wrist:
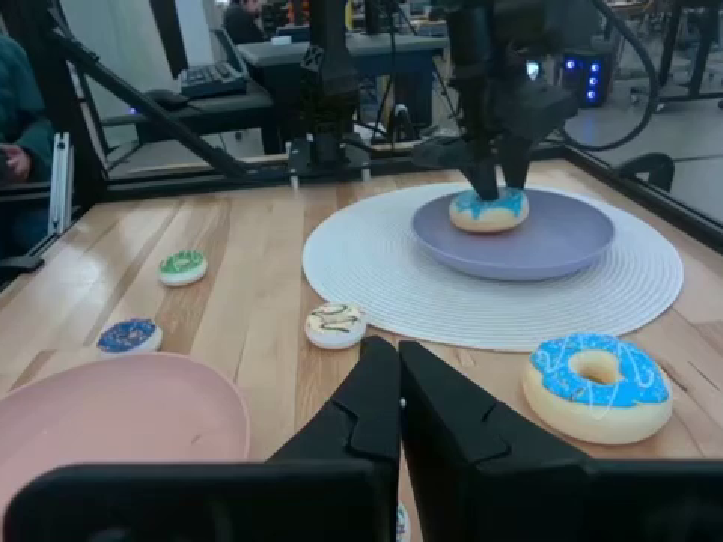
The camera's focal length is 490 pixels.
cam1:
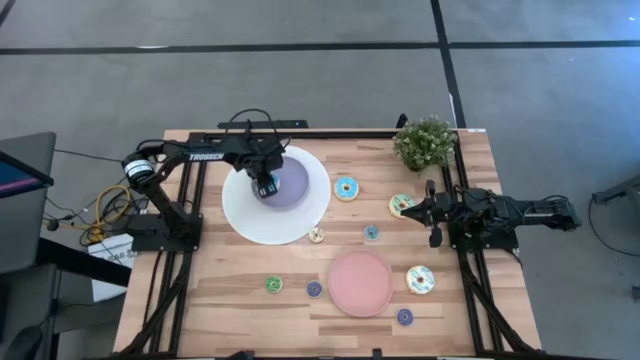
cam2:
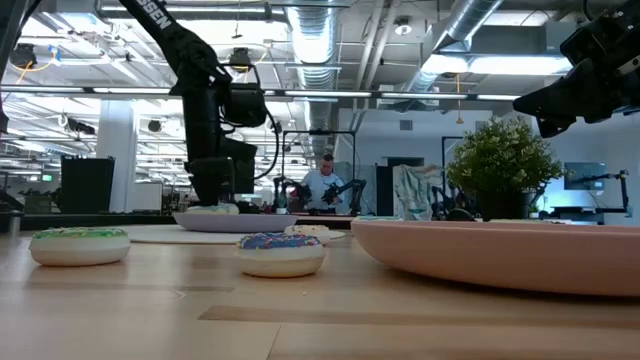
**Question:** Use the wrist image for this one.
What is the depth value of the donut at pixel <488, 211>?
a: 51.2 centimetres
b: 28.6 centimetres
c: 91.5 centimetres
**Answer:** a: 51.2 centimetres

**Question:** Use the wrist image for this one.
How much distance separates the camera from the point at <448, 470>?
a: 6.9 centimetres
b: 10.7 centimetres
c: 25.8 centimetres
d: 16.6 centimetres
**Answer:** a: 6.9 centimetres

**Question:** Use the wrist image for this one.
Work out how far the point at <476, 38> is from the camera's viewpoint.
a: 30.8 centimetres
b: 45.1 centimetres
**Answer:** b: 45.1 centimetres

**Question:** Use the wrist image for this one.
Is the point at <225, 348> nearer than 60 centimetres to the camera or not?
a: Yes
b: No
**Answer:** a: Yes

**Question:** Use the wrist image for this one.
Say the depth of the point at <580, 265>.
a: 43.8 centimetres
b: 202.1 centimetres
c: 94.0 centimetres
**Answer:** a: 43.8 centimetres

